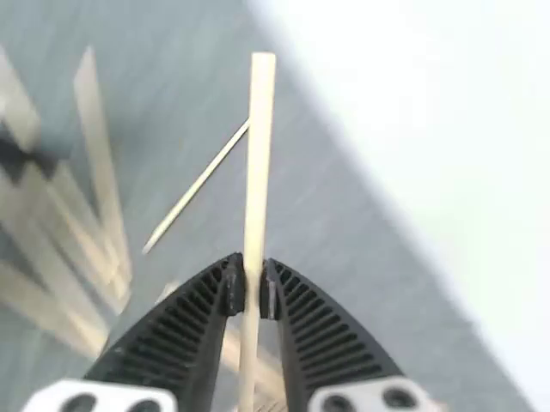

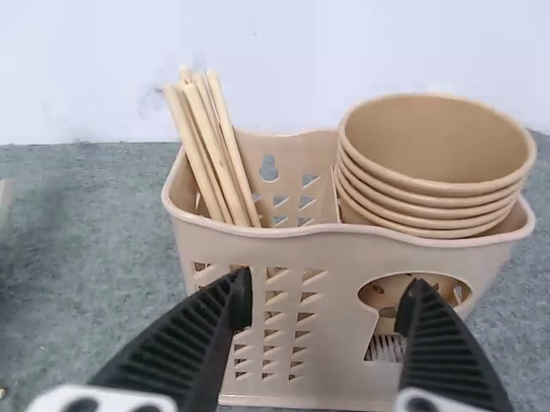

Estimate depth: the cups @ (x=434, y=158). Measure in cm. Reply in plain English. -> The distance between the lens and the cups @ (x=434, y=158) is 20.3cm.
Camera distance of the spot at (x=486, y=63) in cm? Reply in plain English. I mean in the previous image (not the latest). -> The spot at (x=486, y=63) has a depth from the camera of 34.7cm.
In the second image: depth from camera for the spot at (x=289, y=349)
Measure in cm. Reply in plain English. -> The spot at (x=289, y=349) has a depth from the camera of 21.0cm.
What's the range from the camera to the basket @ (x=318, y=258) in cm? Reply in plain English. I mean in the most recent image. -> The basket @ (x=318, y=258) appears at a camera distance of 16.1cm.
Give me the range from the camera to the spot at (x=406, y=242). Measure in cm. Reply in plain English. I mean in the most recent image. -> Along the camera's viewing axis, the spot at (x=406, y=242) is 15.0cm out.
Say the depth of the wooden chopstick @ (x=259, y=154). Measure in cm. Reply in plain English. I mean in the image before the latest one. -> The estimated depth of the wooden chopstick @ (x=259, y=154) from the camera is 12.4cm.
